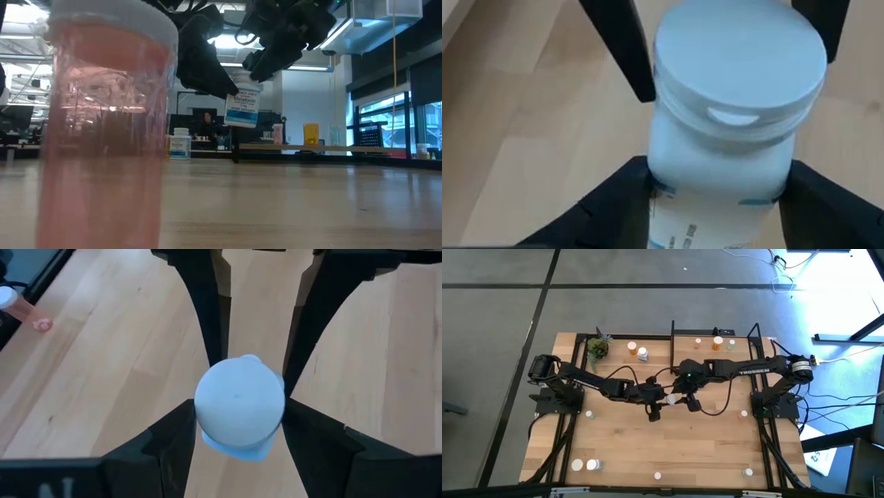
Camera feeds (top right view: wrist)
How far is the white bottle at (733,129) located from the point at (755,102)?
Around 0.3 in, point to point.

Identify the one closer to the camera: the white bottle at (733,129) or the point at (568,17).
The white bottle at (733,129), I think.

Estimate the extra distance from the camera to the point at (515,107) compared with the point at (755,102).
7.4 in behind.

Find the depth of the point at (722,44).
About 3.4 in.

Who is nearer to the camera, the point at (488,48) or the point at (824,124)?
The point at (824,124) sits closer.

